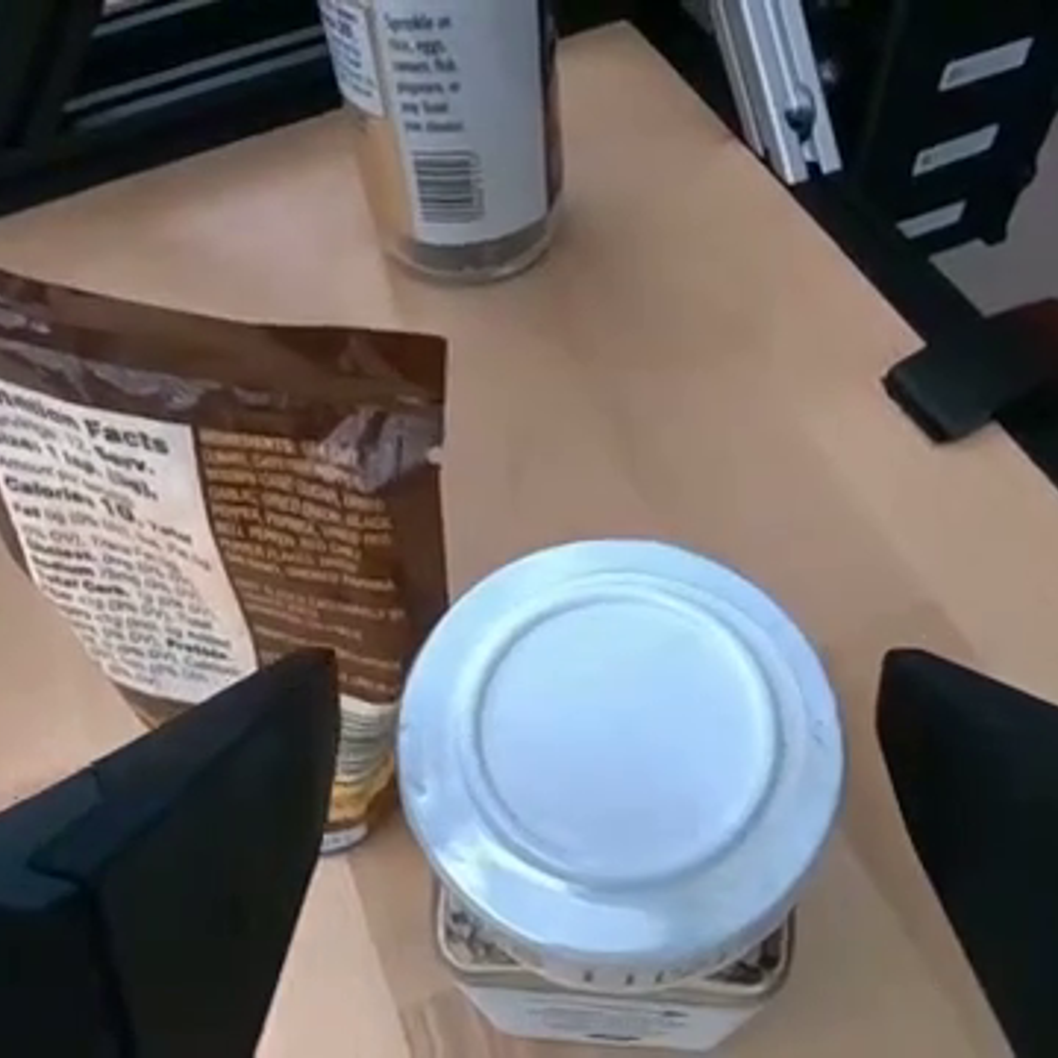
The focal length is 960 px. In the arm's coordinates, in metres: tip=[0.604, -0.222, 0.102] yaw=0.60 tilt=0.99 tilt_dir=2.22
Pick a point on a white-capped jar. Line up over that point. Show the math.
White-capped jar: at (621, 747)
Where the gripper would land: (607, 704)
Gap right in the image ≈ 0.001 m
Gap up in the image ≈ -0.011 m
Image right, in the arm's axes = (cos(yaw), sin(yaw)) = (cos(0.60), sin(0.60)) = (0.825, 0.565)
Image up, in the arm's axes = (-sin(yaw), cos(yaw)) = (-0.565, 0.825)
Move = gap right * image right + gap up * image up = 0.001 * (0.825, 0.565) + (-0.011) * (-0.565, 0.825) = (0.007, -0.009) m
Target = tip + move = (0.604, -0.222) + (0.007, -0.009) = (0.611, -0.231) m
Distance to move = sqrt(0.007^2 + (-0.009)^2) = 0.011 m
Lined up already (within 0.02 m)? 0.011 < 0.02, so yes
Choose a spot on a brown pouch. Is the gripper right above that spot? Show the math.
Brown pouch: at (207, 530)
Where the gripper would land: (607, 704)
Gap right in the image ≈ -0.053 m
Gap up in the image ≈ 0.030 m
Image right, in the arm's axes = (cos(yaw), sin(yaw)) = (cos(0.60), sin(0.60)) = (0.825, 0.565)
Image up, in the arm's axes = (-sin(yaw), cos(yaw)) = (-0.565, 0.825)
Move = gap right * image right + gap up * image up = -0.053 * (0.825, 0.565) + 0.030 * (-0.565, 0.825) = (-0.061, -0.005) m
Target = tip + move = (0.604, -0.222) + (-0.061, -0.005) = (0.543, -0.227) m
Distance to move = sqrt((-0.061)^2 + (-0.005)^2) = 0.061 m
Lined up (within 0.02 m)? 0.061 >= 0.02, so no
